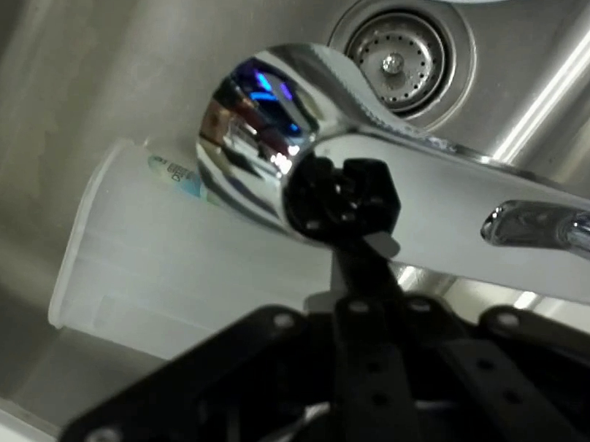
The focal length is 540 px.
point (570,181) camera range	15.8in
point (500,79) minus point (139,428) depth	13.8in
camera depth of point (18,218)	18.8in
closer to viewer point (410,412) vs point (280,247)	point (410,412)
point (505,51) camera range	17.0in
